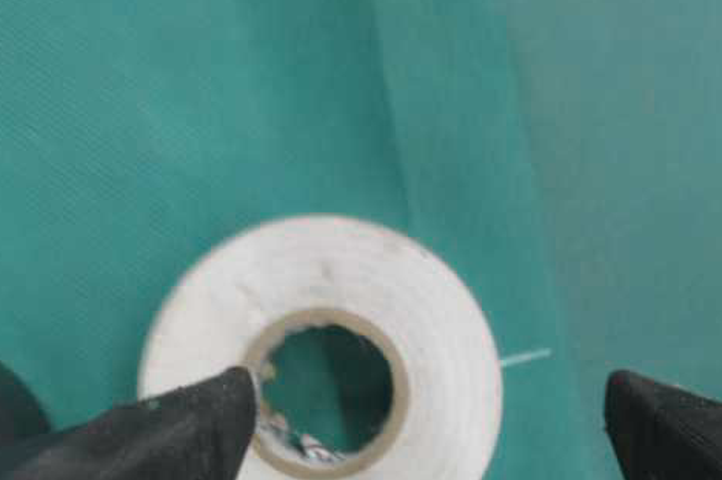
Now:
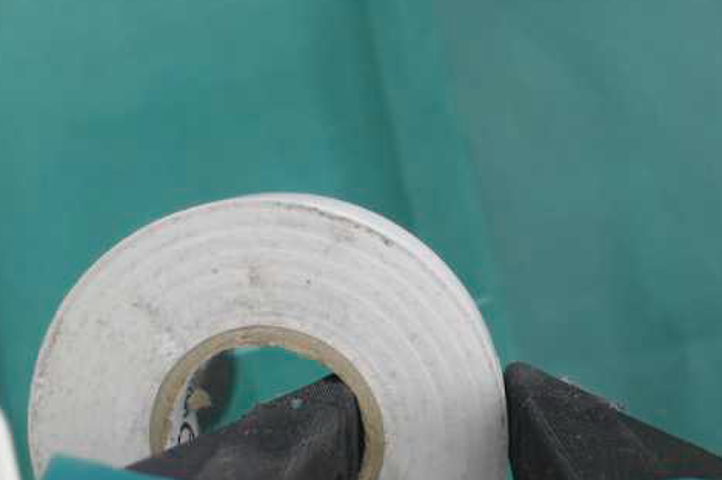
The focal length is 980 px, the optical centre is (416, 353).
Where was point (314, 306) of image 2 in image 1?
moved
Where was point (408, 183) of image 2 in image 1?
[408, 110]
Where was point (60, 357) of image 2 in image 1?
moved
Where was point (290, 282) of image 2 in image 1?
moved
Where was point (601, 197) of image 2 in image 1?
out of view
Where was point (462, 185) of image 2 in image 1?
[511, 116]
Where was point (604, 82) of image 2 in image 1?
out of view
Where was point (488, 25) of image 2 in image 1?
out of view
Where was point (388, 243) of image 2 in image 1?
moved
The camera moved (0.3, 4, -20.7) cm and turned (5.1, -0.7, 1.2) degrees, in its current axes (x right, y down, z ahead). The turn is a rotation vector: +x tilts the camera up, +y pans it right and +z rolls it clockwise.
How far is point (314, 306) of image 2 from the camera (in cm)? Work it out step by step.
Match in image 1: it moved, so can't triangulate
Estimated depth: about 14.4 cm
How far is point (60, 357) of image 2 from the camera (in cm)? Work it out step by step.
Match in image 1: it moved, so can't triangulate
Estimated depth: about 14.7 cm
